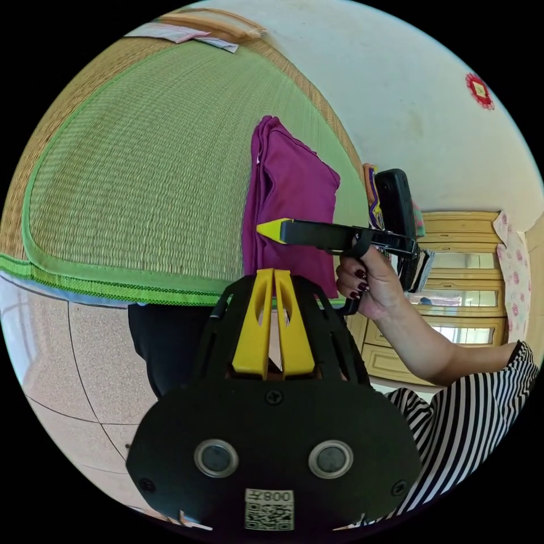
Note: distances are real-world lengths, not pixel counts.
What distance separates the point at <178, 179> from the point at <183, 259>? -> roughly 0.107 meters
Work out how far the point at <178, 179> is from the camera's viewpoint. -> roughly 0.161 meters
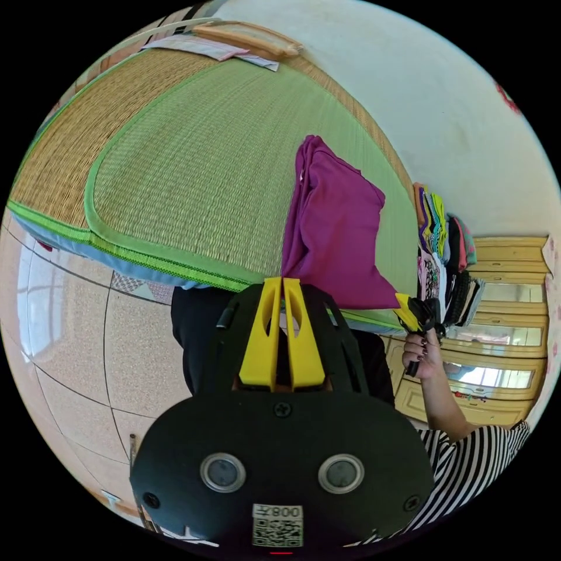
What distance separates the point at <305, 349> from the point at <169, 300>? -> roughly 0.830 meters
Work out how far the point at <168, 376> is from the camera's viewpoint. -> roughly 0.680 meters
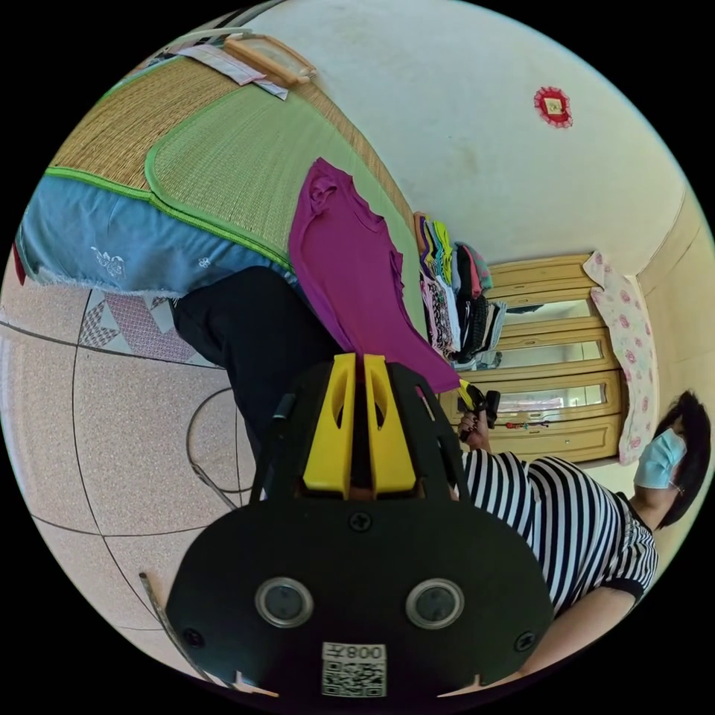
What distance separates the point at <447, 299> from the point at <439, 183>? -> roughly 0.931 meters
Work out how far the point at <439, 183> is from the camera's viewpoint. -> roughly 1.132 meters
